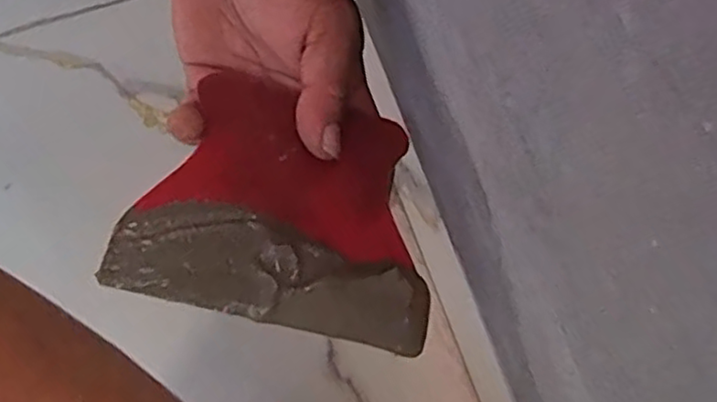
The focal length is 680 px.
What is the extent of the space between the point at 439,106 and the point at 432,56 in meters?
0.022

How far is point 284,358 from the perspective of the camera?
0.423m

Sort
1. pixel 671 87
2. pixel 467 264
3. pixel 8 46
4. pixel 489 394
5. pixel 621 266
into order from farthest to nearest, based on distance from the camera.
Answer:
pixel 8 46
pixel 489 394
pixel 467 264
pixel 621 266
pixel 671 87

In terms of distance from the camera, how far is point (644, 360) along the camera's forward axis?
173 millimetres

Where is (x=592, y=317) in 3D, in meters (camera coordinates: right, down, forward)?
(0.067, 0.034, 0.195)

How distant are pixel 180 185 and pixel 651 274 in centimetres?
18.6

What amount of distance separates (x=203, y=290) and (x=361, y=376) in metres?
0.186

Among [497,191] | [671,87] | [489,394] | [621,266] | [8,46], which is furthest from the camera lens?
[8,46]

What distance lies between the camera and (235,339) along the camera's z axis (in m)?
0.429

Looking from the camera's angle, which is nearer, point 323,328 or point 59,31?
point 323,328

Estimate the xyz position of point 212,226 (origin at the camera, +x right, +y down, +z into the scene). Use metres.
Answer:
(-0.058, 0.010, 0.271)

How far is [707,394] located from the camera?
5.92 inches

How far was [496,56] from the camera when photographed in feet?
0.667

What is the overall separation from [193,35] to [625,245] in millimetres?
227

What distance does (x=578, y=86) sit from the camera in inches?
6.28

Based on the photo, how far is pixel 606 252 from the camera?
17.2cm

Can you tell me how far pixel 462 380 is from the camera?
1.357 feet

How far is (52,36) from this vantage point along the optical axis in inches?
18.65

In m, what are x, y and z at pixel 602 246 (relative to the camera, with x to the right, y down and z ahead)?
(0.063, 0.012, 0.174)

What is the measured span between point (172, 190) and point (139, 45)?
0.244 meters

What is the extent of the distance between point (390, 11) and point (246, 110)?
0.081 m

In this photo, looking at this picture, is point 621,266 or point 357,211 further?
point 357,211

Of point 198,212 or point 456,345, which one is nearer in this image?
point 198,212
